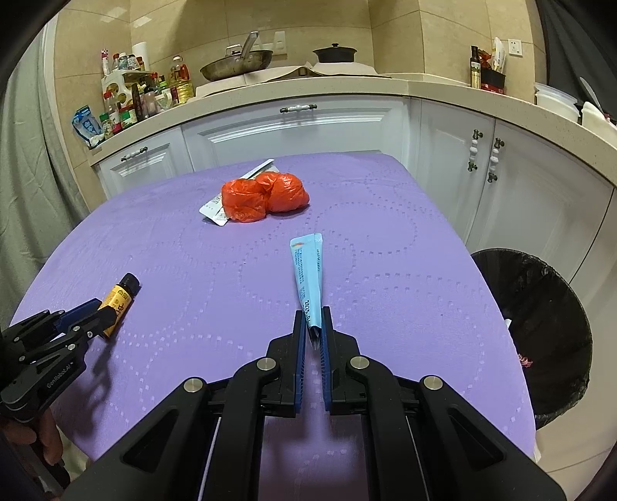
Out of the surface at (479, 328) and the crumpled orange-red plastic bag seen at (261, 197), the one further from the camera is the crumpled orange-red plastic bag seen at (261, 197).
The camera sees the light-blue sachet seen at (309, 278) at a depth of 13.5 cm.
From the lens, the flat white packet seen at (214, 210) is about 27.1 cm away.
